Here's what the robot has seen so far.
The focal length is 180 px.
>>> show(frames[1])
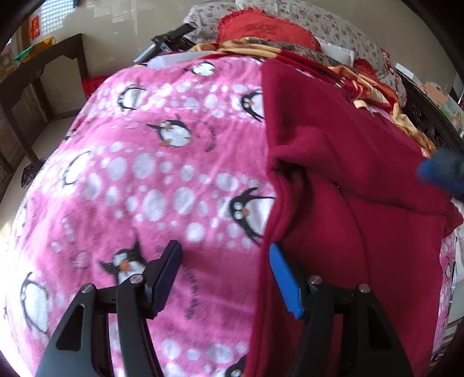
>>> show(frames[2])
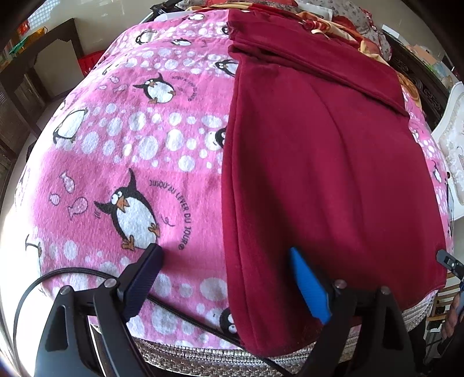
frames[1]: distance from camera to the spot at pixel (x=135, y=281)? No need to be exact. 71 millimetres or so.
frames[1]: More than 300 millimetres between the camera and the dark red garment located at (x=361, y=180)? No.
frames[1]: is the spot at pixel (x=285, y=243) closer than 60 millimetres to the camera No.
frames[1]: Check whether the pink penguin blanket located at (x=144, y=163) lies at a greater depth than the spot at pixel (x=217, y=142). No.
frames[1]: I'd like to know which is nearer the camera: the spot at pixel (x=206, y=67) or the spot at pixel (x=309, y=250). Pretty sure it's the spot at pixel (x=309, y=250).
